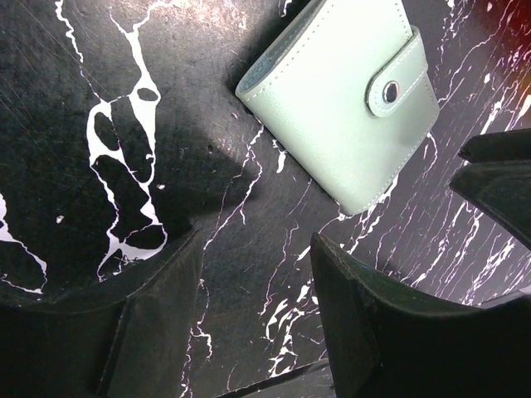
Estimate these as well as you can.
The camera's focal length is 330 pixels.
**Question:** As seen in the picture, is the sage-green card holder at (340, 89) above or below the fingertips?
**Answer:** above

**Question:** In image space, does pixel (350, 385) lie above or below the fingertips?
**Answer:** below

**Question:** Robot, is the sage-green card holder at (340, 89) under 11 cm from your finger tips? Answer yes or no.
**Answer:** yes

